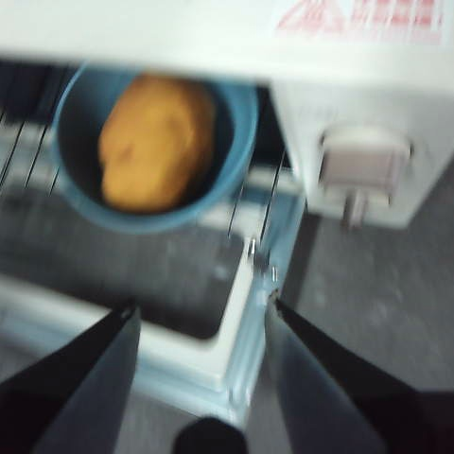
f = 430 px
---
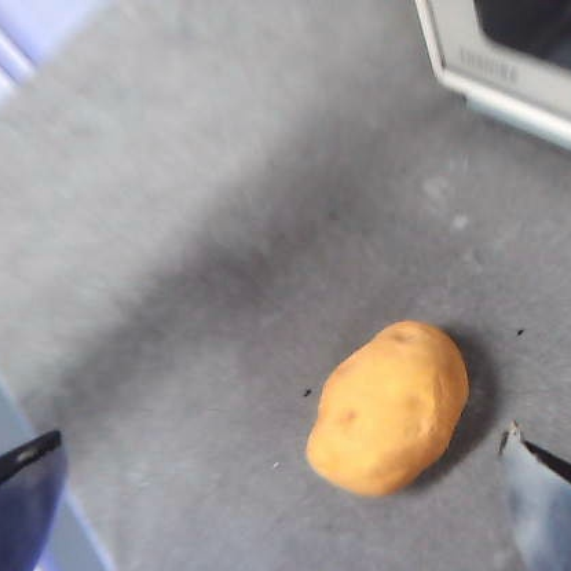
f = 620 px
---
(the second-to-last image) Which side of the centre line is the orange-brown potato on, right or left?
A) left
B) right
A
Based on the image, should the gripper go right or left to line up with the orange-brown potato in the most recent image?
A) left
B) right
B
